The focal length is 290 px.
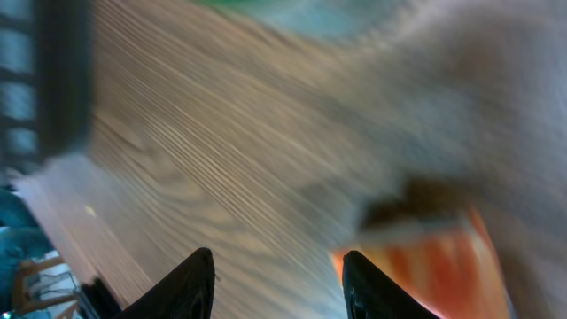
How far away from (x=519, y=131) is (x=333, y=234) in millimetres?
83

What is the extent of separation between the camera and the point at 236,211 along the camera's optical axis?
0.176 meters

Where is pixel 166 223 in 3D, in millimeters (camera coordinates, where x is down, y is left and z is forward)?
(51, 90, 224)

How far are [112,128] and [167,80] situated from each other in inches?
3.69

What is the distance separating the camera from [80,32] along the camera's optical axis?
229 millimetres

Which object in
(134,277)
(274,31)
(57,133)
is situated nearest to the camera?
(274,31)

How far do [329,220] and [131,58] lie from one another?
0.185 m

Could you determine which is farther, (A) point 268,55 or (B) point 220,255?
(B) point 220,255

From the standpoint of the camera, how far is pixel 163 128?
20.4 cm

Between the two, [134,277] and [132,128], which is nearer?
[132,128]

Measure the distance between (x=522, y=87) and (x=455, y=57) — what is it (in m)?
0.022

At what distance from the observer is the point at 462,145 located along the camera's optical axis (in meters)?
0.102

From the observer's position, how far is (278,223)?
158 mm

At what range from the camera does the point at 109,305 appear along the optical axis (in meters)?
0.308

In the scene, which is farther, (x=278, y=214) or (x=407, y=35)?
(x=278, y=214)

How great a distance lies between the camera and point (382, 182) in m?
0.121

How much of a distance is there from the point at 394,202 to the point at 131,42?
0.207 metres

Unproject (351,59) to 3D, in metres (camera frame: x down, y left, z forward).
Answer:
(-0.041, -0.029, 0.120)

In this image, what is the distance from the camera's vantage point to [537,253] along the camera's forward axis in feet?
0.313

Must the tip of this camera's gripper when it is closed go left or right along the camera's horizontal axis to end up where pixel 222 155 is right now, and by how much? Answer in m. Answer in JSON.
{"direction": "left", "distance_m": 0.035}

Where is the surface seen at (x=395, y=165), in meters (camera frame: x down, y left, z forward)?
(0.003, -0.047, 0.117)

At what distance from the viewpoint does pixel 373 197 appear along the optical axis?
0.125 meters

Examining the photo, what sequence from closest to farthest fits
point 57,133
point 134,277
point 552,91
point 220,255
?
point 552,91 → point 220,255 → point 57,133 → point 134,277

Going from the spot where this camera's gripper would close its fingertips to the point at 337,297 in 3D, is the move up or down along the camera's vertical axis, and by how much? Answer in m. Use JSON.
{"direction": "down", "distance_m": 0.035}

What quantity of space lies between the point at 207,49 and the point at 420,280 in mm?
154

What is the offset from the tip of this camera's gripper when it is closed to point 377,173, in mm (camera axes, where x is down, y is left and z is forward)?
(-29, -41, 27)

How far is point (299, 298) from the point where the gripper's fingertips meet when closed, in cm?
7.8
